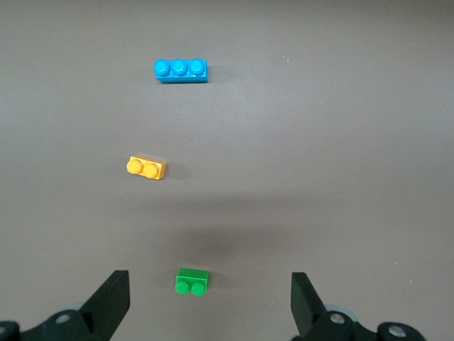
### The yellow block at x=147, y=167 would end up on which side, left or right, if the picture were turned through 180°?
right

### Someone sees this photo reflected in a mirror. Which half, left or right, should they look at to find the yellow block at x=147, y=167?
right

